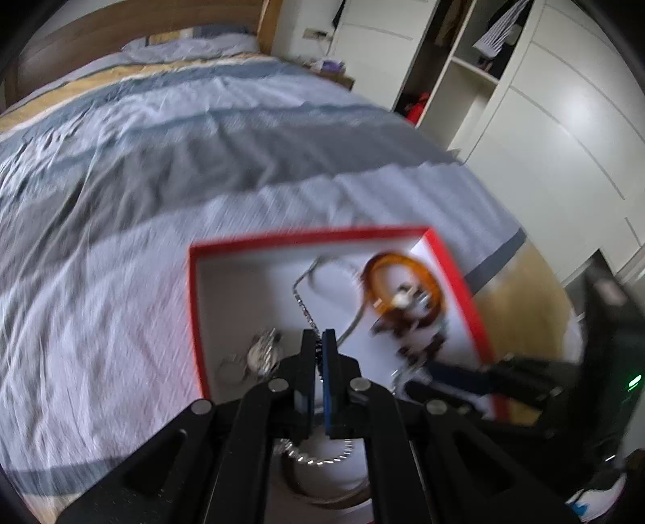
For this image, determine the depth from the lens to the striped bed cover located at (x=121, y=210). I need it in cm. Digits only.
18.6
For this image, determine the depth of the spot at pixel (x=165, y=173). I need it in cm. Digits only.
22.7
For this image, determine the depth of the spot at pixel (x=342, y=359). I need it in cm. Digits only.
10.0
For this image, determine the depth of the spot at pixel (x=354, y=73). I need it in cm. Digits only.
126.4
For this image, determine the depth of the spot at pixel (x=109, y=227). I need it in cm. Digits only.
17.2
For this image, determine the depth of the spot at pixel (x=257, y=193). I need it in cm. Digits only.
23.1
